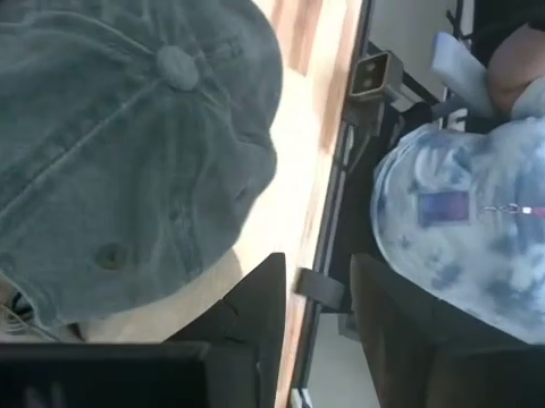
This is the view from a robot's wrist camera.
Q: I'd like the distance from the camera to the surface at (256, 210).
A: 0.330 metres.
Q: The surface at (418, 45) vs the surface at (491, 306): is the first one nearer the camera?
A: No.
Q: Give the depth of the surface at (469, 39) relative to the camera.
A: 2.257 metres.
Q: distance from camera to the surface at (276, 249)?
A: 0.341 metres.
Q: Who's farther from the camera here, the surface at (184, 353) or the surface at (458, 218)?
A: The surface at (458, 218).
